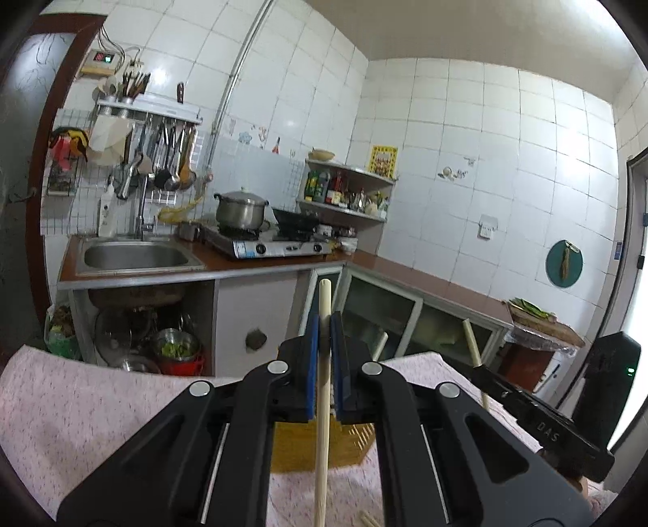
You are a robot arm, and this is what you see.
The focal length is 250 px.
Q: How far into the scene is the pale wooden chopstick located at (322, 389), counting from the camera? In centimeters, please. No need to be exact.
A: approx. 11 cm
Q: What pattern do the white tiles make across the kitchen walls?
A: A grid of squares
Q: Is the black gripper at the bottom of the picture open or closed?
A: The gripper is closed around a thin, pale stick.
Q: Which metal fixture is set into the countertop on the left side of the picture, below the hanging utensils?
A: Sink
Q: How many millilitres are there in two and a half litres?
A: There are 2,500 millilitres in two and a half litres.
